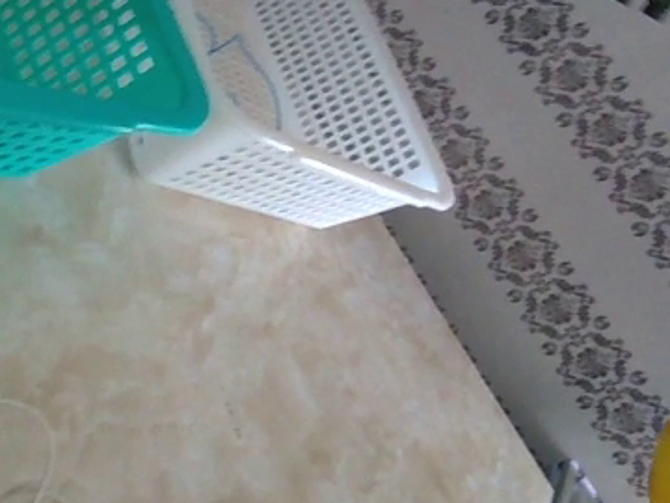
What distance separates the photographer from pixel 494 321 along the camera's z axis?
2.486 ft

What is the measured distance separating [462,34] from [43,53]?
1.461 ft

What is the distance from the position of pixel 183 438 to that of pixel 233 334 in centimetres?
8.6

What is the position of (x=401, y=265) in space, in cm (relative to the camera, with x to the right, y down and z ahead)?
(5.9, 1.2, 68.1)

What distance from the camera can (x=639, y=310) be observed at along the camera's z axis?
69.9cm

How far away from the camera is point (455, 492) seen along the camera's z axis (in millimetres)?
557

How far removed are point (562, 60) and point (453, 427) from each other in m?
0.343

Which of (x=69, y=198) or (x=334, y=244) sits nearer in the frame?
(x=69, y=198)

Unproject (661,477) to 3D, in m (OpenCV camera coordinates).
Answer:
(0.042, 0.029, 0.100)

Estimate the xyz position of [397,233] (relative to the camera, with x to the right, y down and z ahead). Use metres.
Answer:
(0.064, -0.020, 0.782)

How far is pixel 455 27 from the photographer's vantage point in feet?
2.334

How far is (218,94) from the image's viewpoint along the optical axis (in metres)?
0.362

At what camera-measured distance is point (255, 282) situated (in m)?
0.495

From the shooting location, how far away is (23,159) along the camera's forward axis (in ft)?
1.104

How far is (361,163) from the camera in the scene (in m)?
0.592

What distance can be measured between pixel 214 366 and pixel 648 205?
444 millimetres

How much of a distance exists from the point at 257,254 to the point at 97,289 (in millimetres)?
150

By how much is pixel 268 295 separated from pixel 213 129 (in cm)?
14.6

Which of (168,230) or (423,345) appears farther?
(423,345)

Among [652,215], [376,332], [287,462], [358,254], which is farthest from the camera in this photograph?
[652,215]

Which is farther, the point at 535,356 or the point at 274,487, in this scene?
the point at 535,356

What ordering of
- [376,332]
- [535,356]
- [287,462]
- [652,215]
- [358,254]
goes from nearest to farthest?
[287,462] < [376,332] < [358,254] < [652,215] < [535,356]

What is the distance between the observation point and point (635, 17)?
0.644 metres
